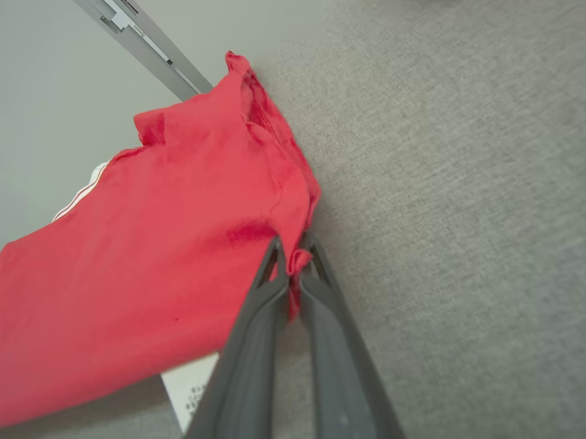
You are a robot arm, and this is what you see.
1. Find the depth of the spot at pixel (185, 313).
0.134m.
2. Which of the spot at pixel (501, 414) or the spot at pixel (334, 142) is the shorter distance from the camera?
The spot at pixel (501, 414).
3. How far into the scene is the spot at pixel (554, 414), counting from the camera?
0.079m.
4. The spot at pixel (318, 117) vs the spot at pixel (522, 360): how much deeper into the scene is the first?
0.103m.
5. depth of the spot at pixel (514, 187)
0.110m.
6. how far the spot at pixel (522, 360) from the spot at pixel (514, 187)
0.059m.
